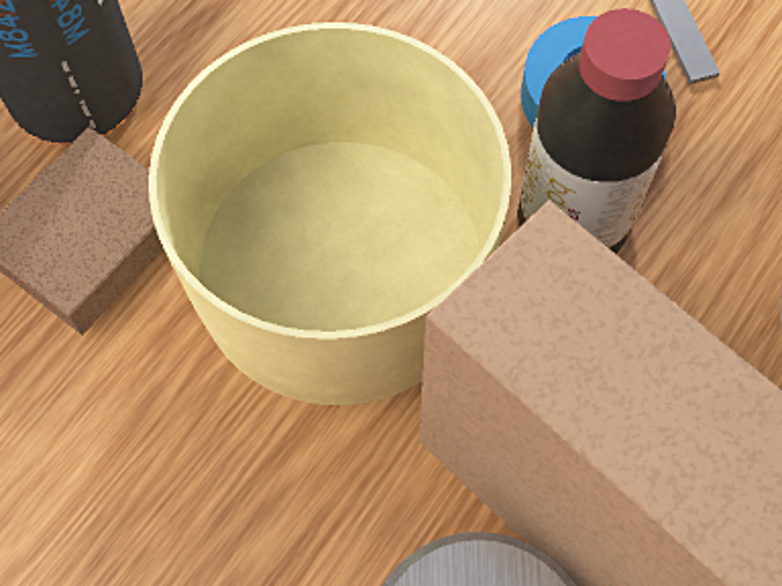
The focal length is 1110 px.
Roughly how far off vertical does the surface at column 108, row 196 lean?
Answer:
90 deg
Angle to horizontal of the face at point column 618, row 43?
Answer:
0 deg
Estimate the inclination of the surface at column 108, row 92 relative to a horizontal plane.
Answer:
90 deg
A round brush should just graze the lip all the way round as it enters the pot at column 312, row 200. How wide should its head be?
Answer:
13.1 centimetres
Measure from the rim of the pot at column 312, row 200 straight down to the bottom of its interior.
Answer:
8.0 centimetres
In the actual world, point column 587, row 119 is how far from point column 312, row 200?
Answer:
14.7 centimetres
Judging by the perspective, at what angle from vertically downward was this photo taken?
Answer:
24 deg
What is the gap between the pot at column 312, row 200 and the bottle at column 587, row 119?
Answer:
1.5 centimetres
